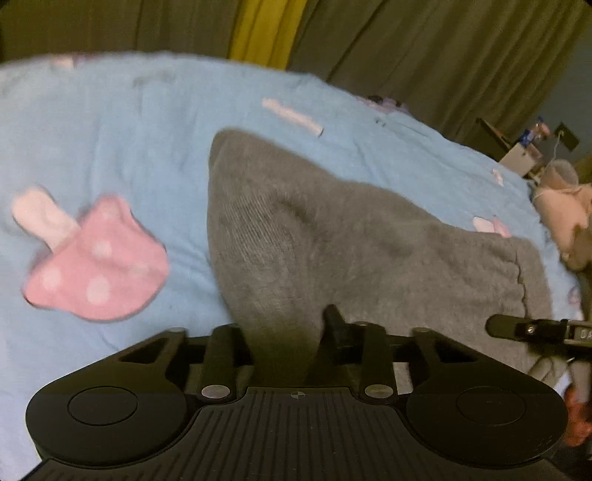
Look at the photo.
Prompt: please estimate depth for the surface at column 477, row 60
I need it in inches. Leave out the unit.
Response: 37.3

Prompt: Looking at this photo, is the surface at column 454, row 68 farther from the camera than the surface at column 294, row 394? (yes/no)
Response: Yes.

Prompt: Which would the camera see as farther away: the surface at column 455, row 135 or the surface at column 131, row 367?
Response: surface at column 455, row 135

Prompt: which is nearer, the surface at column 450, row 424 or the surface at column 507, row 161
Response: surface at column 450, row 424

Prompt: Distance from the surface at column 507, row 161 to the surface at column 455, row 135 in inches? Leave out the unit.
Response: 18.4

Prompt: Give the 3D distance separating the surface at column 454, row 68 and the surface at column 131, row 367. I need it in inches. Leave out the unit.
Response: 61.6

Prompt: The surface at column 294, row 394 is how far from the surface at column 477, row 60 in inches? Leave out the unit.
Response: 62.7

